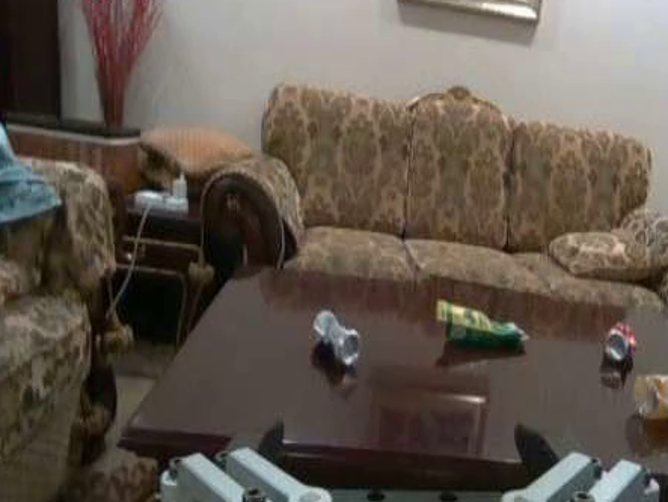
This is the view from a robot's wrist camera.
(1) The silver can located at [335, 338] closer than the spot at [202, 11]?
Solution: Yes.
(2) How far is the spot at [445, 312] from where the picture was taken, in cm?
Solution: 119.7 centimetres.
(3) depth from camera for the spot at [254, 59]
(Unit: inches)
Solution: 108.9 inches.
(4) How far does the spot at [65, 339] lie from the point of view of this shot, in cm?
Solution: 119.5 centimetres.
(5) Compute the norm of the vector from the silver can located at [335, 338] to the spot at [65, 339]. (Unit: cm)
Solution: 64.6 centimetres.
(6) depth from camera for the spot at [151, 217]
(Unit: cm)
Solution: 207.6 centimetres.
